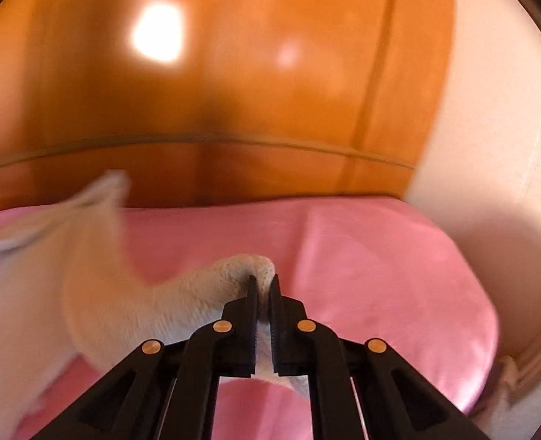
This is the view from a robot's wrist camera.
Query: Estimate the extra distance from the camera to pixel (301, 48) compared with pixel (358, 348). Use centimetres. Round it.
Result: Approximately 25cm
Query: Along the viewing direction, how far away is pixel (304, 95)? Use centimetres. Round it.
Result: Approximately 39cm
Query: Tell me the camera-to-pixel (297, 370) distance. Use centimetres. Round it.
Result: Approximately 6cm
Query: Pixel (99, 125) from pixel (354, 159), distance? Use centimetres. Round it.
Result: Approximately 56cm
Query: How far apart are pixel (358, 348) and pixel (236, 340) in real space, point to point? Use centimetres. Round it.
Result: Approximately 4cm
